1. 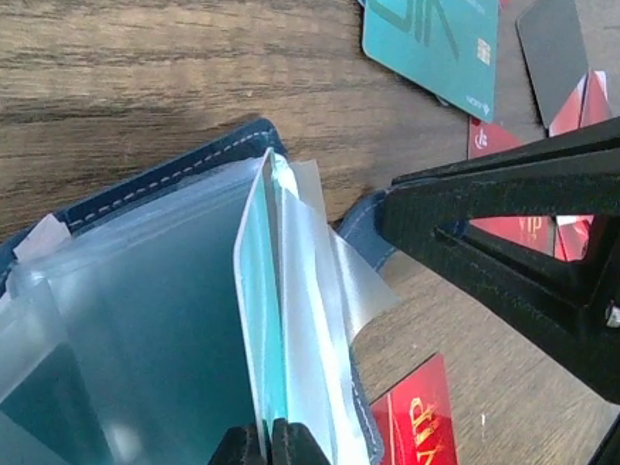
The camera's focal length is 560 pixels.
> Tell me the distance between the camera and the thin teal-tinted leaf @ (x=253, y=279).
10.3 centimeters
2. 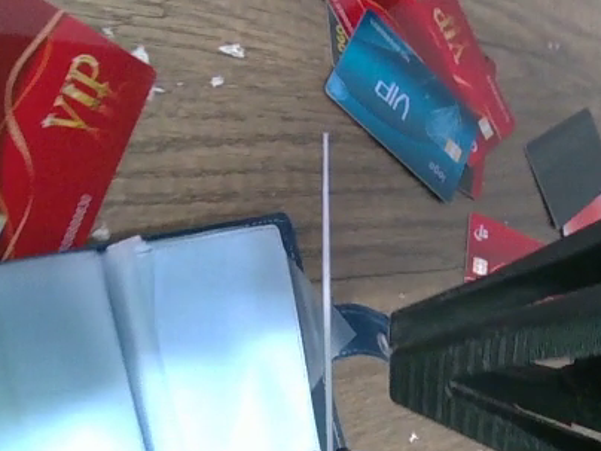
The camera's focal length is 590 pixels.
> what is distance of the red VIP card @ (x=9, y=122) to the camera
18.2 centimeters
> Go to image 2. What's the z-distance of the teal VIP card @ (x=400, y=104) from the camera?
28.0 centimeters
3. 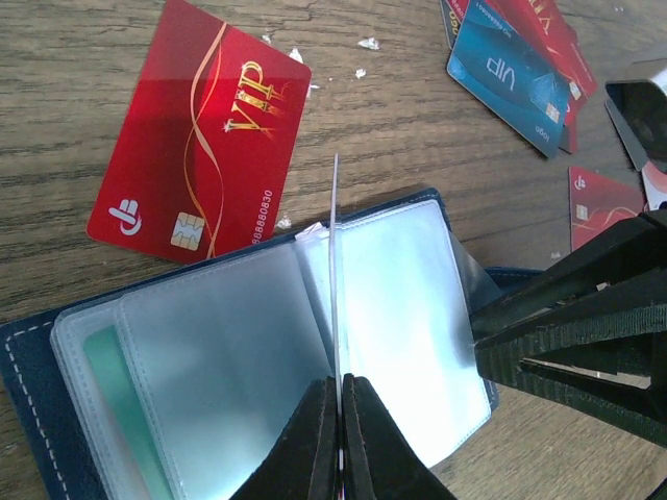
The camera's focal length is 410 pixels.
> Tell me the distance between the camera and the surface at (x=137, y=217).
12.2 centimeters
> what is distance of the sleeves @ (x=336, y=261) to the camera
13.9 centimeters
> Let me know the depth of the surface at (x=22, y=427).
10.1 centimeters
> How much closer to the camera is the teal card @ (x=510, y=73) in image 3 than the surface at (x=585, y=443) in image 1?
10.6 centimeters
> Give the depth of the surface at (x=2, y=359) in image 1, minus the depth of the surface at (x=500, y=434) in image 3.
-10.4 centimeters
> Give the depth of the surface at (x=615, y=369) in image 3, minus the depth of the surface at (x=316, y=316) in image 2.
-6.1 centimeters
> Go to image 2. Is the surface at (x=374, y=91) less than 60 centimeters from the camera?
yes
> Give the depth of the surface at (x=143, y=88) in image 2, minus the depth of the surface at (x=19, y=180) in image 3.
9.9 centimeters
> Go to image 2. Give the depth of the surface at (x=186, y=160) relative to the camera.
21.4 centimeters
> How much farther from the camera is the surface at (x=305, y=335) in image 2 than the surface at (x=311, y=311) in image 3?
8.6 centimeters
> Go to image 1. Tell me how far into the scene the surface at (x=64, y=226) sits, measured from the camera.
9.5 centimeters
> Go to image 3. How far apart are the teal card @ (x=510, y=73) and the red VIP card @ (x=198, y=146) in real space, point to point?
17.4 centimeters
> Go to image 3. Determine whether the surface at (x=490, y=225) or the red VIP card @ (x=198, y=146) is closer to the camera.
the red VIP card @ (x=198, y=146)
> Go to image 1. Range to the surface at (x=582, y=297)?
16.2 centimeters
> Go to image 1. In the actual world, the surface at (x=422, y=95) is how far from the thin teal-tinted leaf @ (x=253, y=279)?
11.8 centimeters
